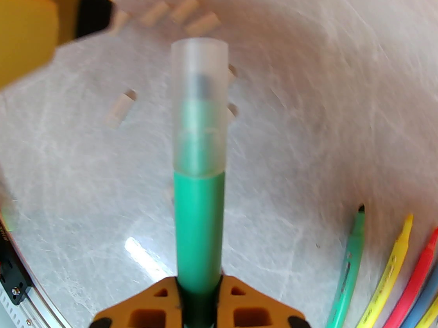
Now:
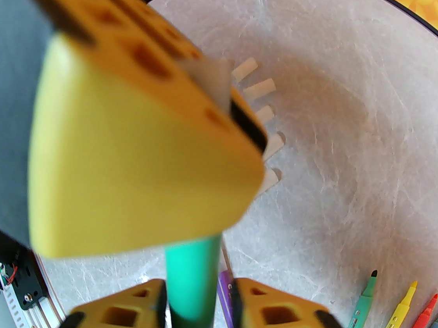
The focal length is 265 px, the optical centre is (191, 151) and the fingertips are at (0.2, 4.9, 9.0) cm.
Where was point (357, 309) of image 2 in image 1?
[348, 252]
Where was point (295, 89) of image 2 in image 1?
[242, 19]
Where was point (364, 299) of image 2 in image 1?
[354, 239]
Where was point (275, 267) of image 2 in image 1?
[246, 212]
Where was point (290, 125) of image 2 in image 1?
[240, 56]
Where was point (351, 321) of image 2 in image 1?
[343, 266]
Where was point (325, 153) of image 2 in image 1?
[283, 80]
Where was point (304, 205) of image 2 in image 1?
[268, 139]
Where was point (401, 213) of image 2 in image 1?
[382, 138]
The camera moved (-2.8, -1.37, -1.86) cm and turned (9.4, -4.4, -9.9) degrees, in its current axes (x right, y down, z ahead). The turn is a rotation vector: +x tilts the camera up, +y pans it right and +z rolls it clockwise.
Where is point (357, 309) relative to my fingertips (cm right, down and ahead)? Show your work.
Match in image 1: (348, 252)
Lens distortion: too large to triangulate
Estimated depth: about 16.4 cm
Right of the camera: about 15.0 cm
Down from the camera: about 14.4 cm
Offset = (right, down, depth) - fingertips = (15.0, 14.4, 16.4) - (0.2, 4.9, 9.0) = (14.8, 9.5, 7.4) cm
Between the fingers? no
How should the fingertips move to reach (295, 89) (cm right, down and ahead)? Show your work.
Match in image 1: (242, 19)
Lens distortion: too large to triangulate
Estimated depth: about 29.1 cm
Right of the camera: about 12.4 cm
Down from the camera: about -7.4 cm
Offset = (right, down, depth) - fingertips = (12.4, -7.4, 29.1) - (0.2, 4.9, 9.0) = (12.2, -12.3, 20.1) cm
Between the fingers? no
